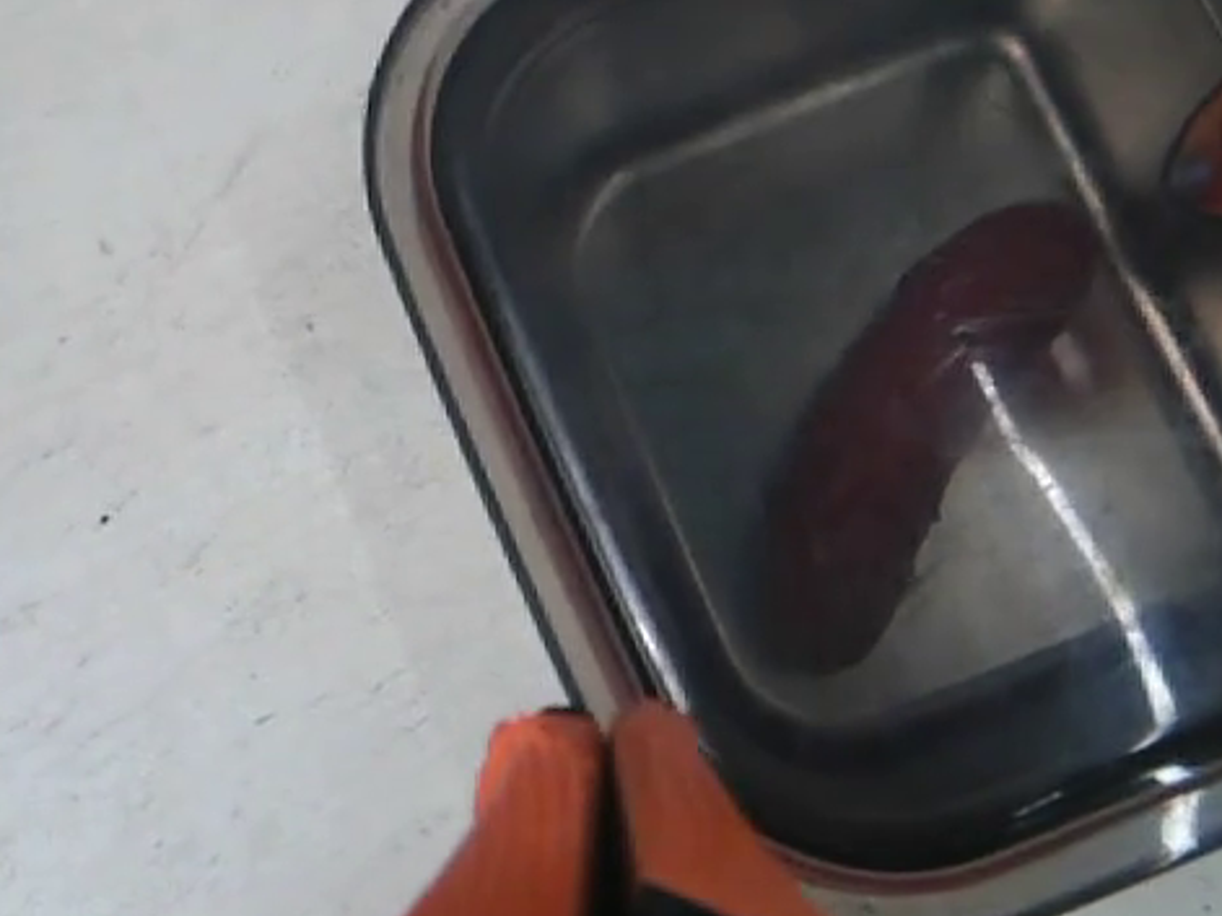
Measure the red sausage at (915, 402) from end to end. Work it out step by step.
Real span ≈ 9.3 cm
Edges: (771, 645), (1034, 204)
Apparent span = √((1034 - 771)² + (645 - 204)²) = 513 px
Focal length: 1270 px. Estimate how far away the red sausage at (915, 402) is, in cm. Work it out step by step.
Depth = focal length × real span / apparent span = 1270 × 9.3 / 513 = 23.0 cm
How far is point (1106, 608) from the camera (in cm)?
23.2
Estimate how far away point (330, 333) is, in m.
0.25
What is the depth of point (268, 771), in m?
0.24
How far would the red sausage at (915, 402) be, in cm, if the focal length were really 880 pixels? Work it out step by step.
Depth = focal length × real span / apparent span = 880 × 9.3 / 513 = 16.0 cm
